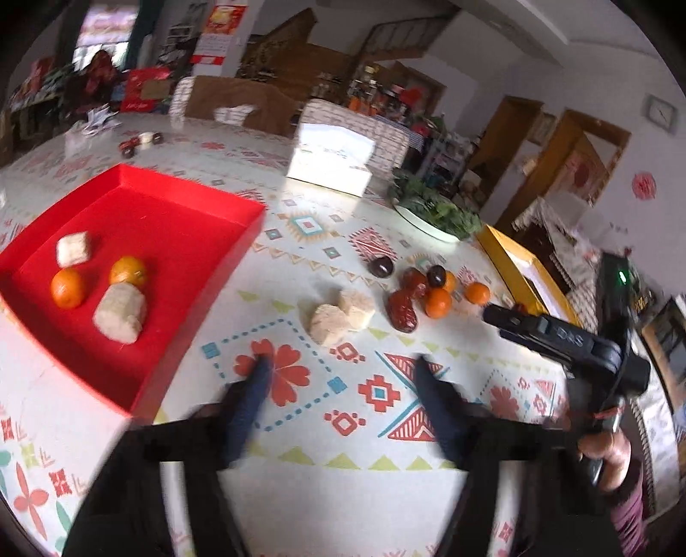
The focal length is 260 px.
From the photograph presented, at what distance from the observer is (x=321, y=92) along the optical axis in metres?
2.670

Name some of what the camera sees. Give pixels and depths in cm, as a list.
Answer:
- red tray (180, 214): 24.7 cm

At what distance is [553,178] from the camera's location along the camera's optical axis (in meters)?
1.985

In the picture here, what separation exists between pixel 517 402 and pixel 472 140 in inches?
162.83

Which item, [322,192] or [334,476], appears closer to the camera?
[334,476]

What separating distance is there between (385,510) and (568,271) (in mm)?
1671

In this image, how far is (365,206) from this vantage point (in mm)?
438

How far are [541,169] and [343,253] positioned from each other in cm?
295.3

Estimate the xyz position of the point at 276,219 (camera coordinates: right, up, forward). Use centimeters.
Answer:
(-8.0, 8.6, 31.2)

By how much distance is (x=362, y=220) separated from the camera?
1.297 feet

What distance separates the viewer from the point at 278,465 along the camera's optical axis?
130mm

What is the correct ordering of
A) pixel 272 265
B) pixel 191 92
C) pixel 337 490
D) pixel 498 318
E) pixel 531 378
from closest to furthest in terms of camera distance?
pixel 337 490 < pixel 498 318 < pixel 272 265 < pixel 531 378 < pixel 191 92

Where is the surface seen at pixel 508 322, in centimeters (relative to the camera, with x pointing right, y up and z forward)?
(14.2, -2.9, 19.1)

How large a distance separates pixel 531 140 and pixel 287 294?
3362 millimetres

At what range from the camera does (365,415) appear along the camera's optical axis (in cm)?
17.6

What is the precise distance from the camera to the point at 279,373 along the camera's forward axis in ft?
0.580

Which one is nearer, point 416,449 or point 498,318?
point 416,449

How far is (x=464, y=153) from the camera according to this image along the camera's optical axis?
10.663 ft
